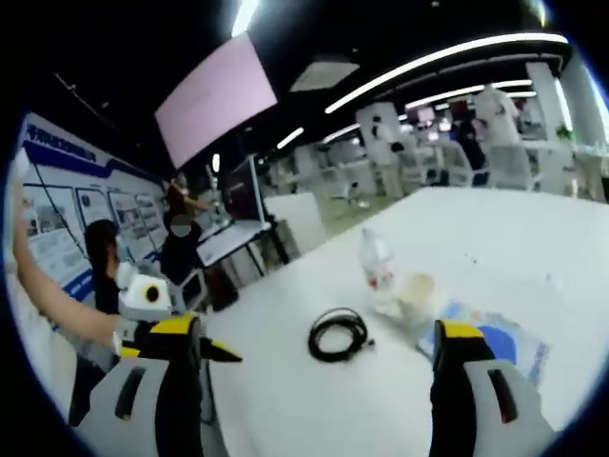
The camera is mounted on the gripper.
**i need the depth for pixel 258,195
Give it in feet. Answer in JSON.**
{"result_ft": 2.1}

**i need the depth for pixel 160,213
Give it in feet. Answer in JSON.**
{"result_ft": 11.4}

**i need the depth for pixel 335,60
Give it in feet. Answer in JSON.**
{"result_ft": 7.0}

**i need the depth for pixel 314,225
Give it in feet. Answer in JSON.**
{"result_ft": 7.4}

